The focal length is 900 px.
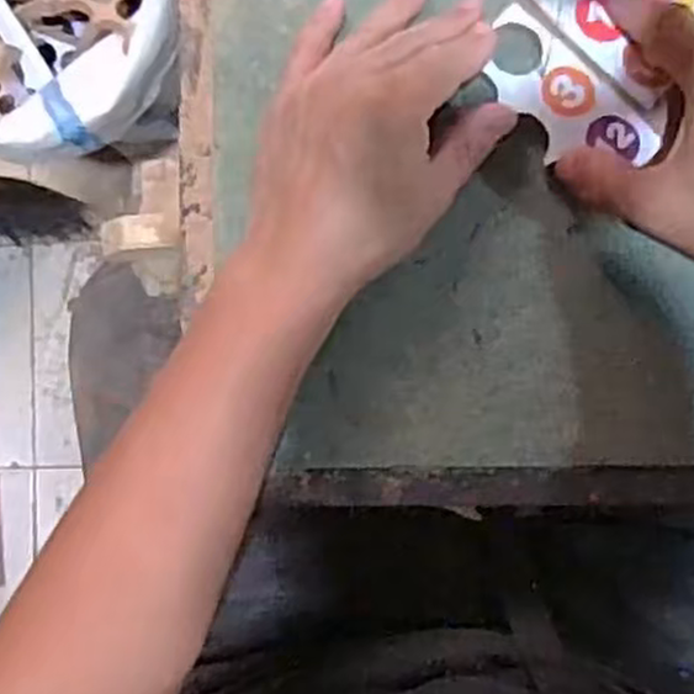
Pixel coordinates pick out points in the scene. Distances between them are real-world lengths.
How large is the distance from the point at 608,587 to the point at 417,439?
146 mm

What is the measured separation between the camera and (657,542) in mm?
501

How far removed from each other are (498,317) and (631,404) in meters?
0.077

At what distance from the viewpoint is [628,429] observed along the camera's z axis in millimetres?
435

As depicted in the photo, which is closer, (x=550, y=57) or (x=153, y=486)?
(x=153, y=486)

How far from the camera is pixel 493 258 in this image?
44.1 cm

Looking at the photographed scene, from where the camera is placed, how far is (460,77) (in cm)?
41.6

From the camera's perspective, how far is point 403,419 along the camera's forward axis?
0.445m

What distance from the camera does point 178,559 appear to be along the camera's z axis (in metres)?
0.376

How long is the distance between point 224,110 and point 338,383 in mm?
155

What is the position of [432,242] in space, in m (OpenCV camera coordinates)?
(0.042, -0.052, 0.446)

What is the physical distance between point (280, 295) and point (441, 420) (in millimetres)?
108

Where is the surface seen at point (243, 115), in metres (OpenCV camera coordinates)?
(-0.054, -0.119, 0.463)

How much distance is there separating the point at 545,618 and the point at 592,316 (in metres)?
0.164

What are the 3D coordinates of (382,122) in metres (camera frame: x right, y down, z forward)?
(0.015, -0.097, 0.389)

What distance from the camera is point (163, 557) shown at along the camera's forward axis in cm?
37.2

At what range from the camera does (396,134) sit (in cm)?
39.5

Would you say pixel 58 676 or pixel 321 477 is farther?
pixel 321 477

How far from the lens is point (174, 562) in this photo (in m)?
0.375

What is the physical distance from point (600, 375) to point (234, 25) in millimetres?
259
